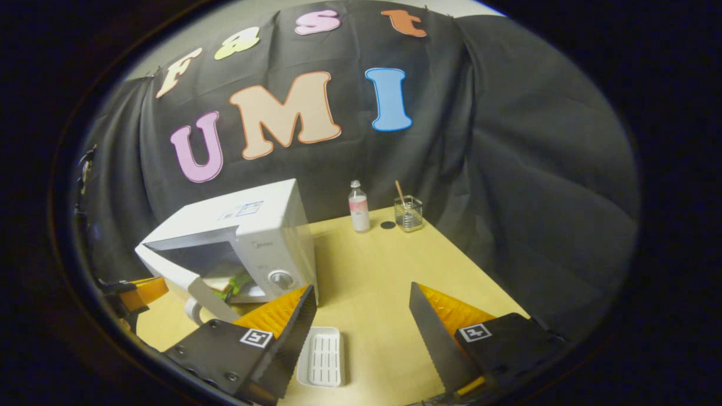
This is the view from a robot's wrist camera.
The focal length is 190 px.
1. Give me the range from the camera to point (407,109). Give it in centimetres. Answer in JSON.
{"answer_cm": 63.5}
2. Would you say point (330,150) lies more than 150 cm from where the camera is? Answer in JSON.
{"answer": false}
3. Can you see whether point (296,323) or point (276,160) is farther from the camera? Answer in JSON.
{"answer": "point (276,160)"}
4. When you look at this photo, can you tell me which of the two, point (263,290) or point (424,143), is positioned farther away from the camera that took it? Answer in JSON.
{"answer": "point (424,143)"}
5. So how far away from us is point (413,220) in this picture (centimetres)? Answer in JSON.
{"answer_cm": 61.3}
